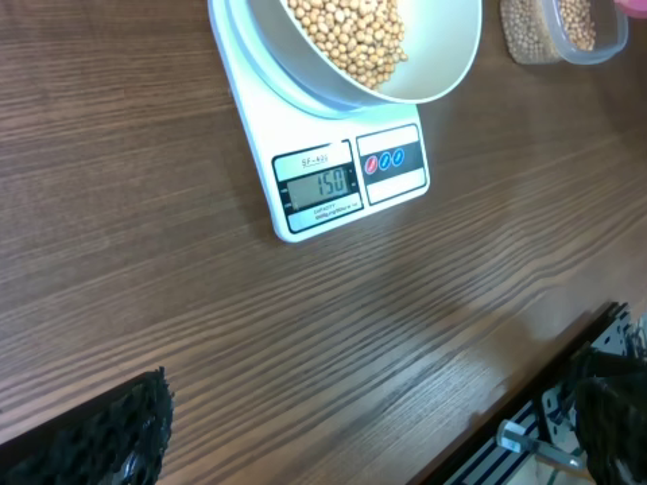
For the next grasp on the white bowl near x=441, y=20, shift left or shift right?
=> Right
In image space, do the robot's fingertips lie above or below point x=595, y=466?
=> Above
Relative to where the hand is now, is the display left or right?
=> Left
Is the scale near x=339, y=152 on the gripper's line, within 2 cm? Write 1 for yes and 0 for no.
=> 0
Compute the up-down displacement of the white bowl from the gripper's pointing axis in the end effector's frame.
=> 7.9 cm up
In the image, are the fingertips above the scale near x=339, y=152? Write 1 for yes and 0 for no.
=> 0
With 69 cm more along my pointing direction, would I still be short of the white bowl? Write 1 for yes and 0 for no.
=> 0
